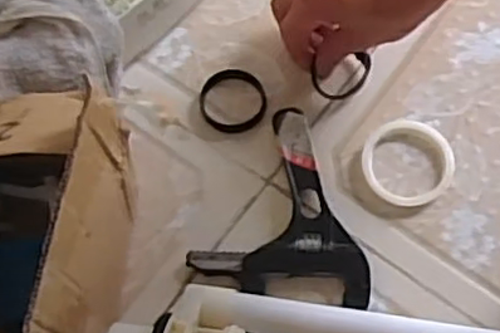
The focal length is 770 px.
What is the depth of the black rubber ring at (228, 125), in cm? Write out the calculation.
Opposite edges: (198, 101), (268, 101)
True size ~ 5.8 cm
Size in the image = 268 - 198 = 70 px
Depth = focal length * true size / size in the image = 770 * 5.8 / 70 = 63.8 cm
